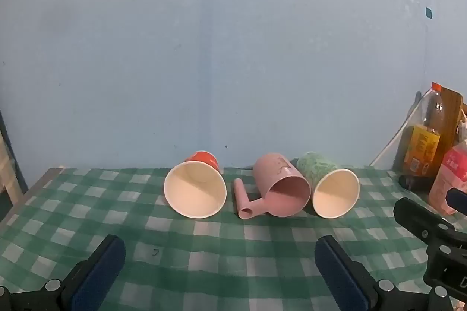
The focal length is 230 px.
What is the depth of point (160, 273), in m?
0.238
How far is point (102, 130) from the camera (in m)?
0.416
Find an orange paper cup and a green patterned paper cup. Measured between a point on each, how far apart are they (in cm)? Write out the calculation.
Orange paper cup: at (194, 189), depth ≈ 36.6 cm
Green patterned paper cup: at (330, 184), depth ≈ 38.2 cm
Difference in the image plane ≈ 24.2 cm
Depth difference = 38.2 - 36.6 = 1.6 cm
Total distance = sqrt(difference in the image plane^2 + depth difference^2) = sqrt(24.2^2 + 1.6^2) = 24.3 cm
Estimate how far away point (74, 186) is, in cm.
37.8
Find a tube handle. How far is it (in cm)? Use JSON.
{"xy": [241, 197], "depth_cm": 35.2}
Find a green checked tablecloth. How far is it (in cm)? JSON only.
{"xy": [220, 291], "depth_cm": 22.3}
